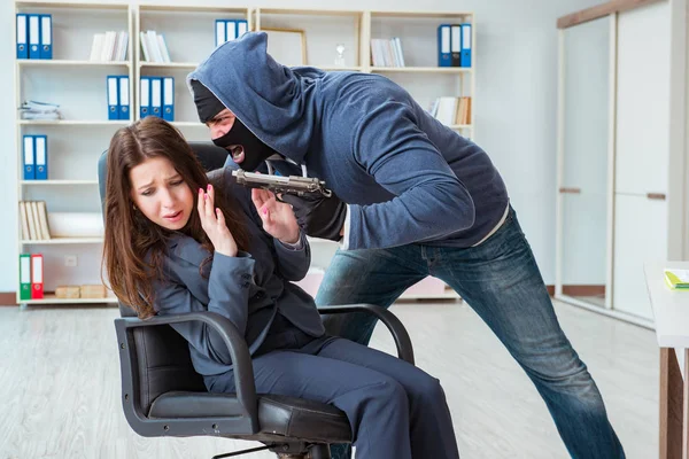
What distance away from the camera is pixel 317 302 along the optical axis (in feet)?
7.22

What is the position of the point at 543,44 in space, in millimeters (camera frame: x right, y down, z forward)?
(1378, -1283, 6430)

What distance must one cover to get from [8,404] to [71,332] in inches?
59.9

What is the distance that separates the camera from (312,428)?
168 cm

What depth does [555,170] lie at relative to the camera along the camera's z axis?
21.4 feet

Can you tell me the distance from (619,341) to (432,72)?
2.47m

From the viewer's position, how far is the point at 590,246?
19.5ft

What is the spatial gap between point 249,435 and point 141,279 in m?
0.39

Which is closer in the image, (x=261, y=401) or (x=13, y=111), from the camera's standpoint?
(x=261, y=401)

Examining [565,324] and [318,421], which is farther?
[565,324]

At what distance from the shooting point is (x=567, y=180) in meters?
6.26

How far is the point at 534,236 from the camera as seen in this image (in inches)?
256

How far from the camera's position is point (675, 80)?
4.86 metres

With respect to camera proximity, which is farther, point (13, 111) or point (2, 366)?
point (13, 111)

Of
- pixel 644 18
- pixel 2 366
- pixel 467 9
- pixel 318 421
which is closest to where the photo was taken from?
pixel 318 421

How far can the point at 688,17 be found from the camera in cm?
485

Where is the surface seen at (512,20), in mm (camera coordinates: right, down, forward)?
(1161, -1446, 6414)

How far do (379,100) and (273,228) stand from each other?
30cm

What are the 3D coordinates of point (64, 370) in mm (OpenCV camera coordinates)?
(-1228, 618, 4082)

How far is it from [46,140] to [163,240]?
4.11 metres

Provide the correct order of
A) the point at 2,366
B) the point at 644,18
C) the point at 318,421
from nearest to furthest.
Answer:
1. the point at 318,421
2. the point at 2,366
3. the point at 644,18

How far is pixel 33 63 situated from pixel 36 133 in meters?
0.46

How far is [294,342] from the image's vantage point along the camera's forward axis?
1.93 meters
